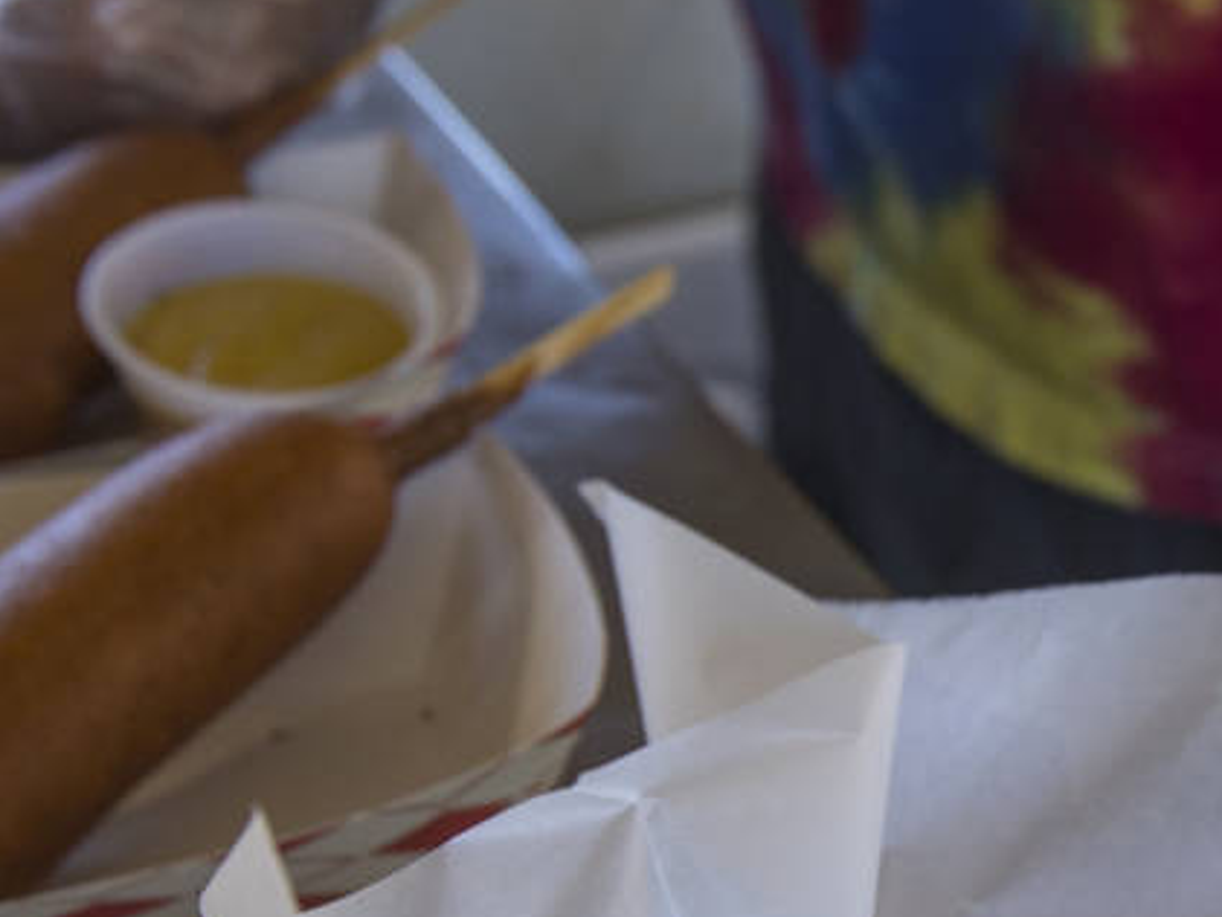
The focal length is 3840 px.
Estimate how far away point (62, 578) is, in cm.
52.9
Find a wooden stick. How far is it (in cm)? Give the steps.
Location: (515, 378)
Opposite edges: (387, 459), (671, 274)
Size in pixels = sqrt((671 - 387)^2 + (459 - 274)^2) = 339 px
Physical size: about 5.1 cm
Distance = focal length * physical size / size in pixels = 3840 * 5.1 / 339 = 57.8 cm
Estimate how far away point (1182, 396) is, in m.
0.696
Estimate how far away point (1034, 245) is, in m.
0.692
